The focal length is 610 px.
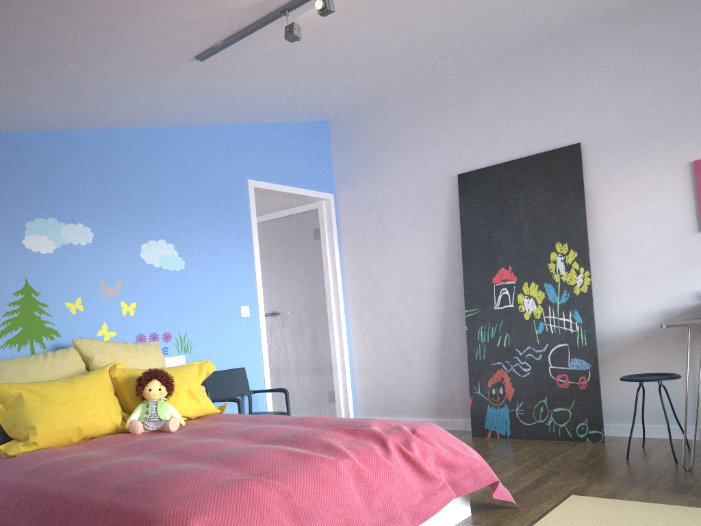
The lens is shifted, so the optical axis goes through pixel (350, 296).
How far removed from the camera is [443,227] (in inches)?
193

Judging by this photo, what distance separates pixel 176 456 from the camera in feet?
7.57

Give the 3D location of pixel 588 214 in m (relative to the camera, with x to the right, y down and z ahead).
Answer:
(1.64, -0.56, 4.17)

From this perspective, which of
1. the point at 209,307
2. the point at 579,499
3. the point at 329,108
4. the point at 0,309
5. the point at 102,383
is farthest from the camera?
the point at 329,108

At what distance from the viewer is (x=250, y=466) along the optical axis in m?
2.07

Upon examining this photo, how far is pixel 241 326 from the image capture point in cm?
458

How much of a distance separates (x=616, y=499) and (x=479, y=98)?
123 inches

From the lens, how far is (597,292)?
4.14 meters

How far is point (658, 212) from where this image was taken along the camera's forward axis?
3894 millimetres

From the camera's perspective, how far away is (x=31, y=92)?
112 inches

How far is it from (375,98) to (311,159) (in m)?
0.77

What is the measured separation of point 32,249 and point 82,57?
1339 mm

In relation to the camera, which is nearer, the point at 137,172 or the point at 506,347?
the point at 137,172

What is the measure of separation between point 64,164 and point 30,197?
310 millimetres

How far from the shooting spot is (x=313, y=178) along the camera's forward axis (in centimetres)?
539

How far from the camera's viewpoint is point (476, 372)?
4.53 metres

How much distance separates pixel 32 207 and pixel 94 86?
91 cm

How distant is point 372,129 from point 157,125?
1938mm

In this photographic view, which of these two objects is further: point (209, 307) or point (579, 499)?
point (209, 307)

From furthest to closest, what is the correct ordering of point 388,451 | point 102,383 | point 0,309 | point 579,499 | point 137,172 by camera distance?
point 137,172
point 0,309
point 102,383
point 579,499
point 388,451

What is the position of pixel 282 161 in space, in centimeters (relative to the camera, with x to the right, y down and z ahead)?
(-57, -114, 511)

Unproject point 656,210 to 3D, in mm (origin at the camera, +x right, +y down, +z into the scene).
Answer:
(1968, -552, 3903)

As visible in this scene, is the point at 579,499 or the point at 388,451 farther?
the point at 579,499
